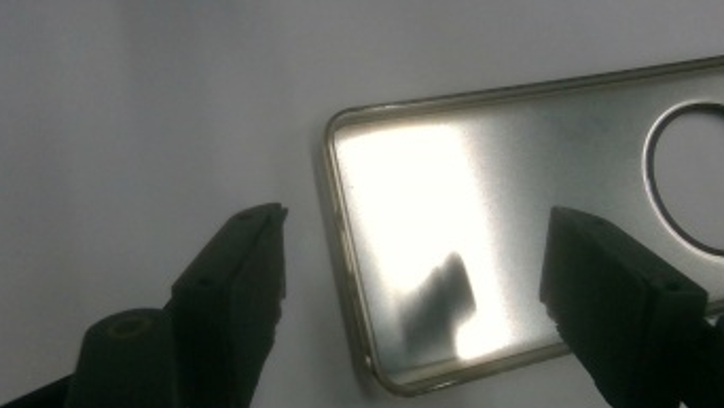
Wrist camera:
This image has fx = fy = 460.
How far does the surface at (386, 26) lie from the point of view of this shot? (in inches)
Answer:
5.8
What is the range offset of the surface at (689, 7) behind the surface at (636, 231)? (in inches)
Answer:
0.9
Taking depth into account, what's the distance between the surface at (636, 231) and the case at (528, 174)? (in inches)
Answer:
1.6
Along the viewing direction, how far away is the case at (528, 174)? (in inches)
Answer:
5.7
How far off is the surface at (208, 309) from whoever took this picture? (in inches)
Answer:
2.5
